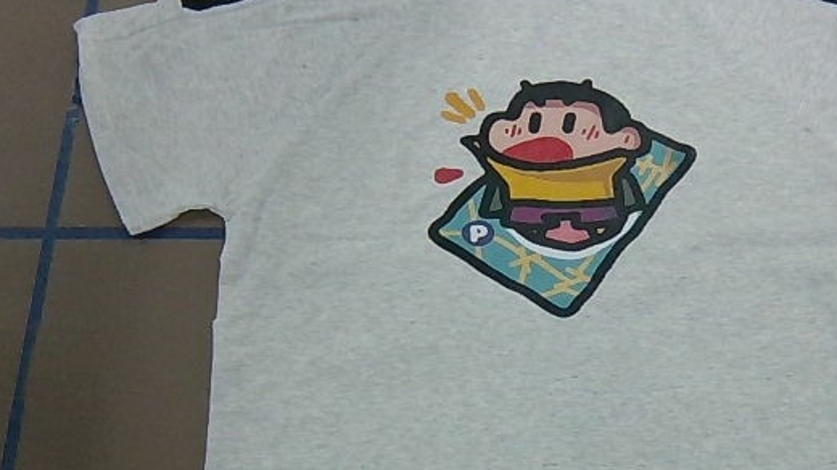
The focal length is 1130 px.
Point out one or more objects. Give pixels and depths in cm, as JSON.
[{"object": "grey cartoon print t-shirt", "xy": [560, 399], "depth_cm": 84.5}]
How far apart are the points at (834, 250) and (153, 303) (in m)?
0.531
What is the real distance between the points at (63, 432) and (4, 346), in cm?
9.1
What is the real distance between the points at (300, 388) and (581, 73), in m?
0.351
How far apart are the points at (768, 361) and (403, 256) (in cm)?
29.6
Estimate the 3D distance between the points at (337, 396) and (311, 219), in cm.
15.2
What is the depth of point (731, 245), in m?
0.891
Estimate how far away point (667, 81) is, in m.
0.946
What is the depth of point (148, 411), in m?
0.843
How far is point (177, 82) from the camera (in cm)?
93.9
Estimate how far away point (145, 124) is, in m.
0.926
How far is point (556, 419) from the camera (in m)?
0.839
